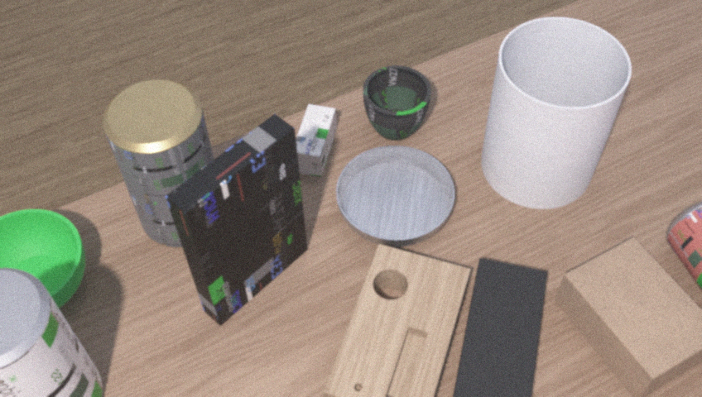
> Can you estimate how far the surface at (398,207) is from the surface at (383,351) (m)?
Approx. 0.136 m.
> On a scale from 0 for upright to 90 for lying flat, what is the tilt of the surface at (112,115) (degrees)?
Approx. 90 deg.
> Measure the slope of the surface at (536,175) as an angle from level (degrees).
Approx. 89 deg.
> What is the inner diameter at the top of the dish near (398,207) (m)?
Approx. 0.089 m.
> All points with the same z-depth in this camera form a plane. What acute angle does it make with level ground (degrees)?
Approx. 36 deg.
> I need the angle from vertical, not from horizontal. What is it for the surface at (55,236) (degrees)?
Approx. 30 deg.
